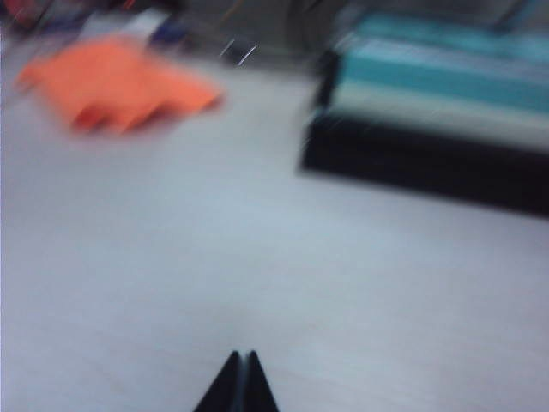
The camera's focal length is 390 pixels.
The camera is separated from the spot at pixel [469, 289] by 10.8in.
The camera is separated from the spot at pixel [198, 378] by 8.2in.
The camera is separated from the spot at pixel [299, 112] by 18.4in.
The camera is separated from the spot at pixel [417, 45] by 13.7in.
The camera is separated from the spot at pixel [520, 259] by 12.0in.
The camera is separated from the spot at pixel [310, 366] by 8.6in.
